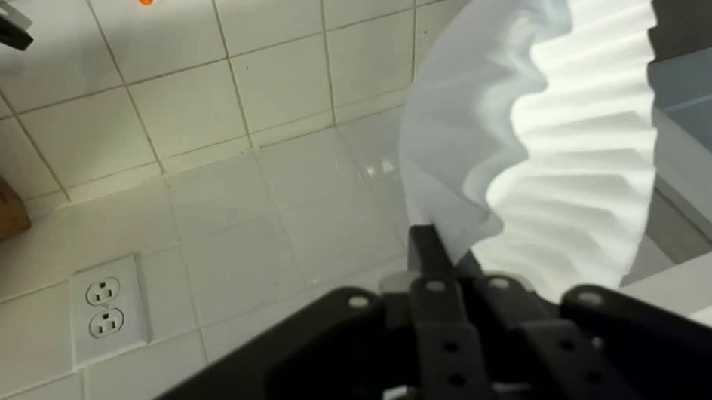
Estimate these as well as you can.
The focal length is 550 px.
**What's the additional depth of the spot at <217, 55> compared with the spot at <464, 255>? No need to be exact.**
Roughly 0.44 meters farther from the camera.

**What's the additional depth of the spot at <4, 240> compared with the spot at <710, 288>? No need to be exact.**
Roughly 0.39 meters farther from the camera.

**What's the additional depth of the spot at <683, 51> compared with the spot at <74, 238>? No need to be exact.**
Roughly 2.12 meters farther from the camera.

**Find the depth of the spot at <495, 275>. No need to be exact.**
It's about 0.13 meters away.

